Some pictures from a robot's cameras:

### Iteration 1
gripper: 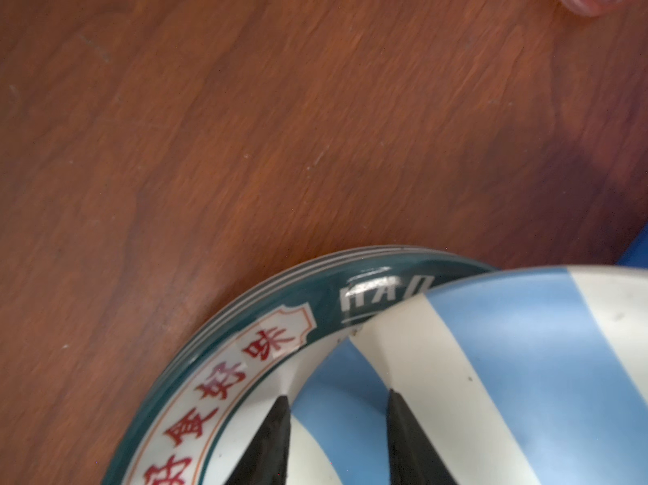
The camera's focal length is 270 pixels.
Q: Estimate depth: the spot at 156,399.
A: 7.8 cm
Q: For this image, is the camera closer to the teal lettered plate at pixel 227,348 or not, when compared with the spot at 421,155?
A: yep
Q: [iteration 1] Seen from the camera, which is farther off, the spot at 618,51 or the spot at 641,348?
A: the spot at 618,51
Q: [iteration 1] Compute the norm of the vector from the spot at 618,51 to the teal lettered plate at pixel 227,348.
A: 22.0 cm

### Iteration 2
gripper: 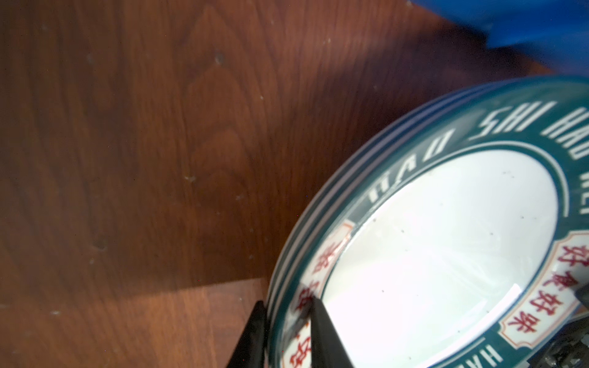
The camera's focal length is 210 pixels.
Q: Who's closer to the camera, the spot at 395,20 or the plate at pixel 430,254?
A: the spot at 395,20
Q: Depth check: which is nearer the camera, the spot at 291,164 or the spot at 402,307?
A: the spot at 291,164
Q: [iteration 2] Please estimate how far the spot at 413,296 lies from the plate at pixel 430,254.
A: 2.8 cm
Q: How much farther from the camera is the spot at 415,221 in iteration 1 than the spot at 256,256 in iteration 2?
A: 2.3 cm

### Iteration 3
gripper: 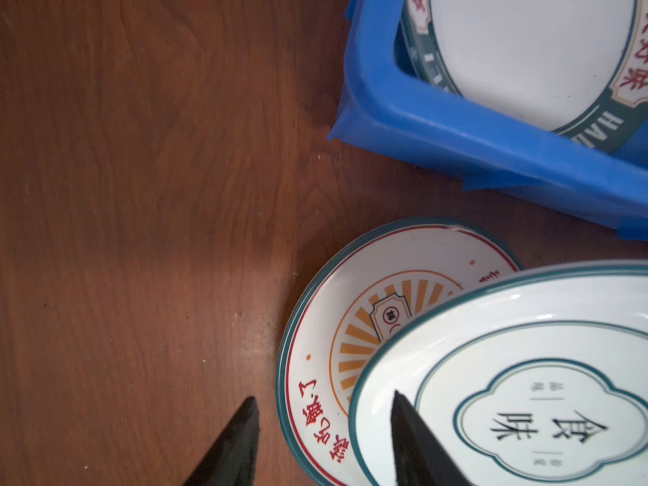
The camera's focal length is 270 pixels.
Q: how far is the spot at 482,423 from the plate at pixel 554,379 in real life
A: 3.9 cm
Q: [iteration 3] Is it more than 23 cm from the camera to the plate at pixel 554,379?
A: nope
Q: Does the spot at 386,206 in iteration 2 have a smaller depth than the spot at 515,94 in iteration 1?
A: yep
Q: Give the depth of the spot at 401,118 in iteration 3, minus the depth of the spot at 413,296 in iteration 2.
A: -3.3 cm
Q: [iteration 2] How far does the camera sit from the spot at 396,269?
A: 10.8 cm
